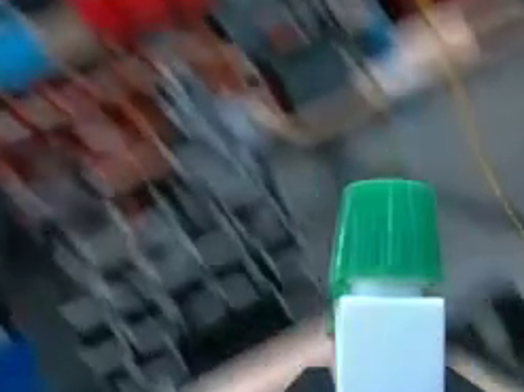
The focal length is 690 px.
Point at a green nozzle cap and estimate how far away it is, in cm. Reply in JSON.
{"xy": [389, 240], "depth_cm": 9.3}
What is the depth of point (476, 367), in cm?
67.9
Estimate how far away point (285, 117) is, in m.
2.294
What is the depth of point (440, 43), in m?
2.448
